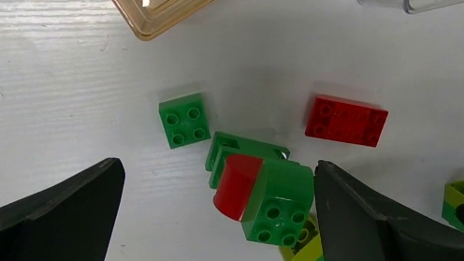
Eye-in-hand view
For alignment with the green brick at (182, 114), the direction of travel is left.
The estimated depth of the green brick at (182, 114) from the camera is 10.4 inches.
